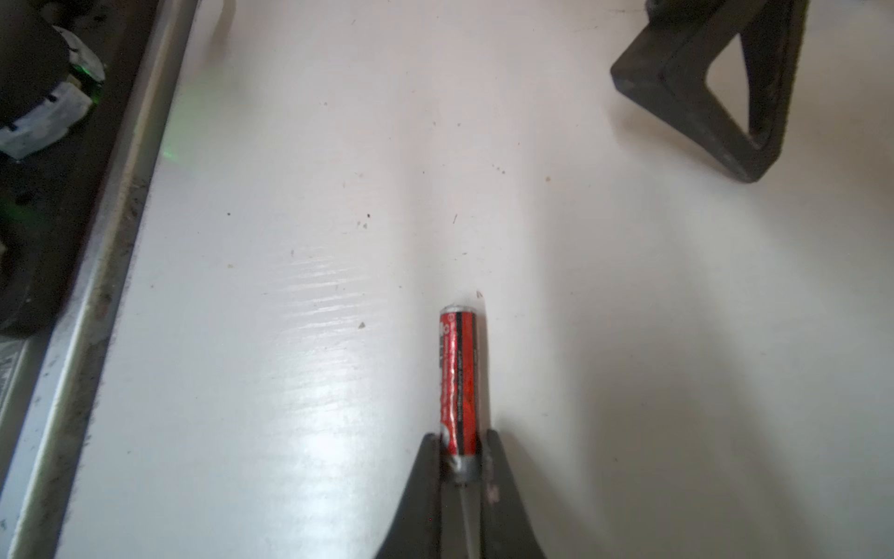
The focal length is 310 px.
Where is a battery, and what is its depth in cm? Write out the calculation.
Position in the image: (457, 317)
Edge pixels: (441, 395), (477, 394)
Apparent size = √((477 − 441)² + (395 − 394)²) = 36 px
Real size ≈ 1.1 cm
Depth = focal length × real size ÷ apparent size = 310 × 1.1 ÷ 36 = 9.5 cm
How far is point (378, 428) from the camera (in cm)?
10.2
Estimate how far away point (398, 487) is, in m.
0.097
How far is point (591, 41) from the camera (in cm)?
16.1
